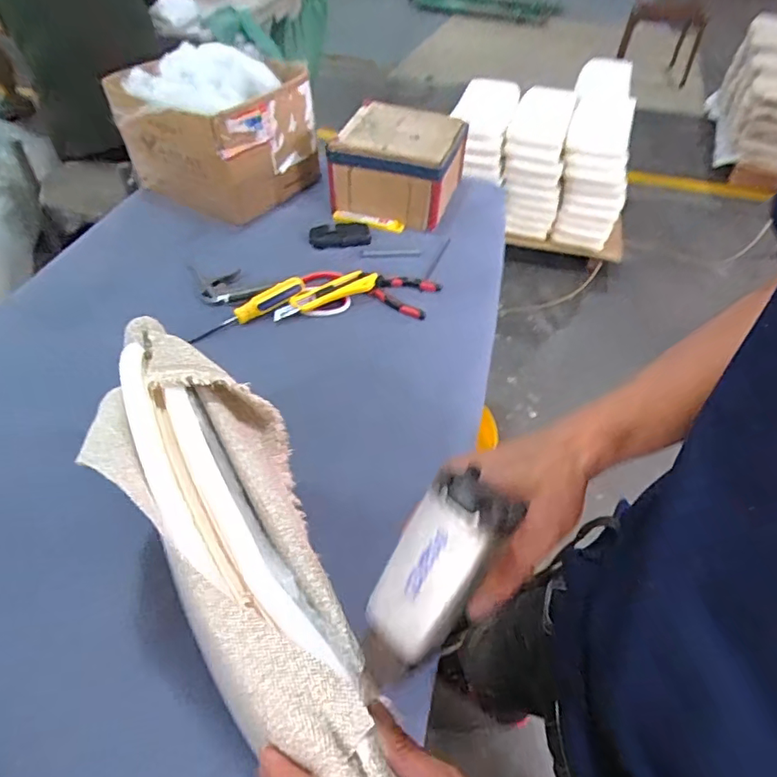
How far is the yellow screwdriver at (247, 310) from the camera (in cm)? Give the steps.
Edge pixels: (191, 344), (303, 280)
Physical size across the view: about 19.6 cm
Apparent size = sqrt((303 - 191)^2 + (344 - 280)^2) = 129 px
Focal length: about 520 px
Distance from the camera = focal length * physical size / apparent size = 520 * 19.6 / 129 = 79.0 cm
